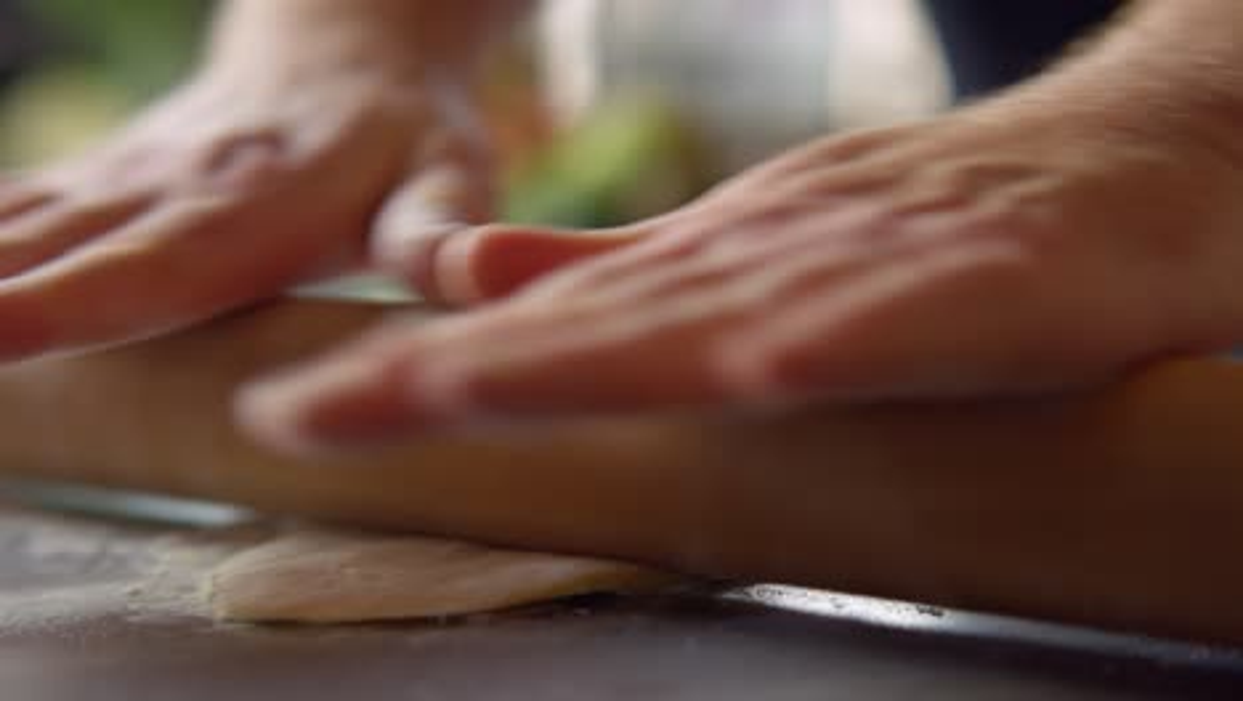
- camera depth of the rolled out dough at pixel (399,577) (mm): 554
